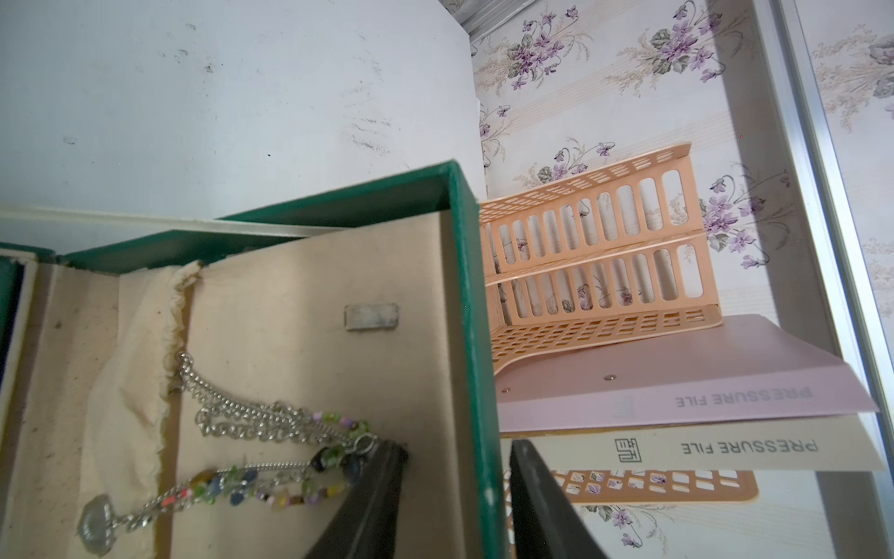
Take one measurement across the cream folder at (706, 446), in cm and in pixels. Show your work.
True size ≈ 2.3 cm
Opposite edges: (706, 425), (706, 469)
Size in pixels = 469 − 425 = 44 px
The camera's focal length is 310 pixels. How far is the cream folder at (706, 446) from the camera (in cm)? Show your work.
Depth = focal length × true size / size in pixels = 310 × 2.3 / 44 = 16.2 cm
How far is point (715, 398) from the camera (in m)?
0.170
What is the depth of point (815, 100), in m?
0.320
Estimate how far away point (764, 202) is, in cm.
37.9
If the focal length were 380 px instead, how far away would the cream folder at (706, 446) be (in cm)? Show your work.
Depth = focal length × true size / size in pixels = 380 × 2.3 / 44 = 19.9 cm
